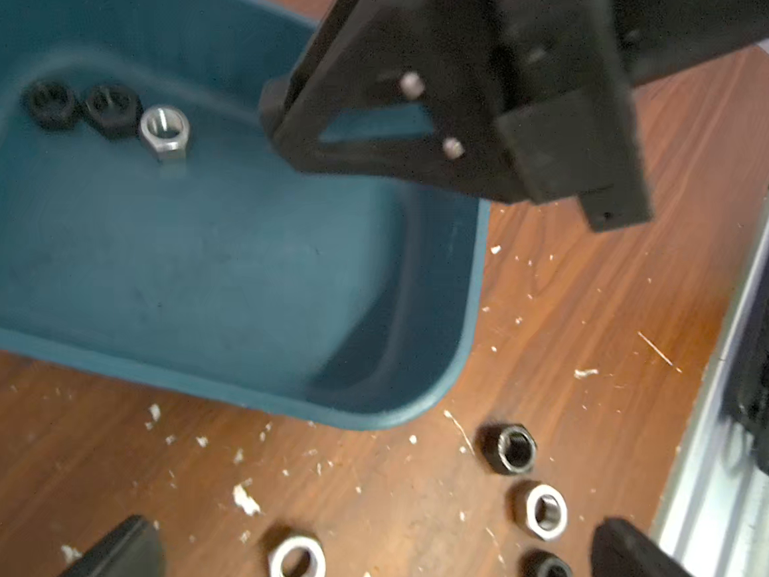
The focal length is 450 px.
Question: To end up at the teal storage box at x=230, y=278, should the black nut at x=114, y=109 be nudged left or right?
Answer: right

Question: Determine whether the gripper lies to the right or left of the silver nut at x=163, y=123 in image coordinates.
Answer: right

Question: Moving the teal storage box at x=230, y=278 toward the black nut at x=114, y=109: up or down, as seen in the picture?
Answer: up

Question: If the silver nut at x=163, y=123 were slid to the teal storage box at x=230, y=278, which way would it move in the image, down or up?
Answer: down

